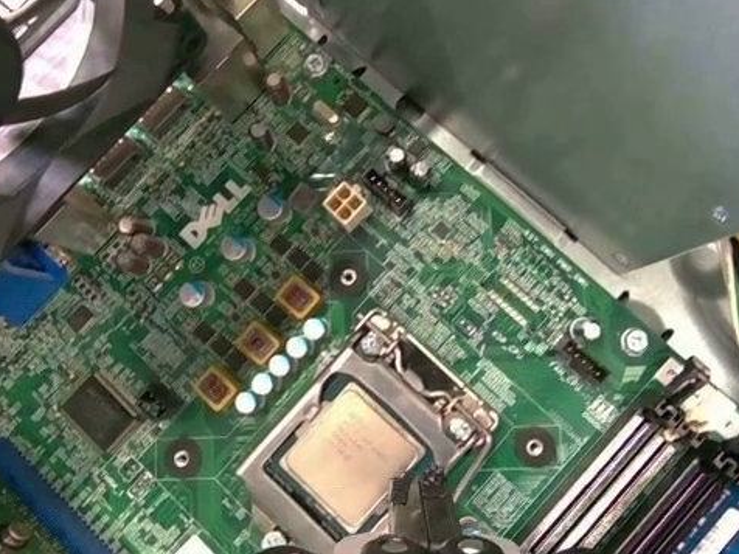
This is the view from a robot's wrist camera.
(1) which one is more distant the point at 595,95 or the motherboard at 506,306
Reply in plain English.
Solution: The motherboard at 506,306 sits farther back.
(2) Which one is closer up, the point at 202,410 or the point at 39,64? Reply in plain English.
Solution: The point at 39,64, by the look of it.
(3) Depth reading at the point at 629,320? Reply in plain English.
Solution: 185 mm from the camera.
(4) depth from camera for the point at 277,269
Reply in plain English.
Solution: The depth is 197 mm.
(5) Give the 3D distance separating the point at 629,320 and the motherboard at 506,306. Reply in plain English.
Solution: I get 37 mm.
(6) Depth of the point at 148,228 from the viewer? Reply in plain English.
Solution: The camera is 199 mm from the point at 148,228.
